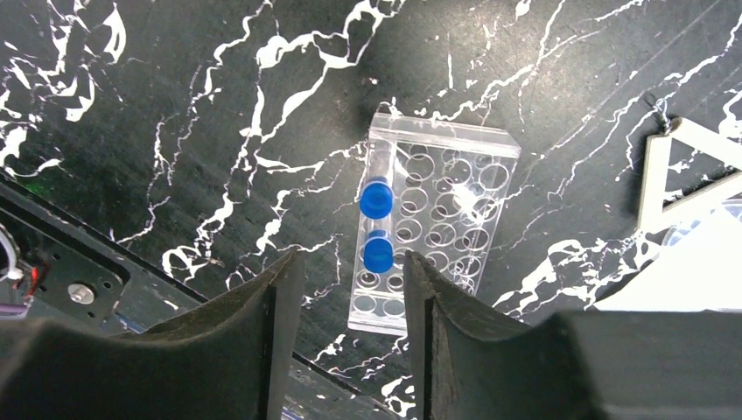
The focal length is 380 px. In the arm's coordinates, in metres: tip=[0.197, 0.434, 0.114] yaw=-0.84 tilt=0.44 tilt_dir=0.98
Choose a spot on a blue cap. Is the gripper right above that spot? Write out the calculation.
Blue cap: pixel (377, 197)
Going straight down, the gripper lands at: (374, 176)
Error right in the picture ≈ 0.009 m
Error up in the picture ≈ 0.022 m (as if seen from straight overhead; perspective puts the point's pixel below the landing spot)
Picture right, in the arm's axes = (cos(yaw), sin(yaw)) = (cos(-0.84), sin(-0.84)) = (0.667, -0.745)
Picture up, in the arm's axes = (-sin(yaw), cos(yaw)) = (0.745, 0.667)
Move = error right * picture right + error up * picture up = 0.009 * (0.667, -0.745) + 0.022 * (0.745, 0.667) = (0.022, 0.008) m
Target = tip + move = (0.197, 0.434) + (0.022, 0.008) = (0.219, 0.442) m
Length of the move = sqrt(0.022^2 + 0.008^2) = 0.023 m
Lined up (within 0.02 m)? 0.023 >= 0.02, so no
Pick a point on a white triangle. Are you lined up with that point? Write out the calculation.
White triangle: pixel (658, 218)
Going straight down, the gripper lands at: (374, 176)
Error right in the picture ≈ 0.169 m
Error up in the picture ≈ -0.018 m
Picture right, in the arm's axes = (cos(yaw), sin(yaw)) = (cos(-0.84), sin(-0.84)) = (0.667, -0.745)
Picture up, in the arm's axes = (-sin(yaw), cos(yaw)) = (0.745, 0.667)
Move = error right * picture right + error up * picture up = 0.169 * (0.667, -0.745) + (-0.018) * (0.745, 0.667) = (0.099, -0.138) m
Target = tip + move = (0.197, 0.434) + (0.099, -0.138) = (0.296, 0.296) m
Length of the move = sqrt(0.099^2 + (-0.138)^2) = 0.170 m
Lined up (within 0.02 m)? 0.170 >= 0.02, so no
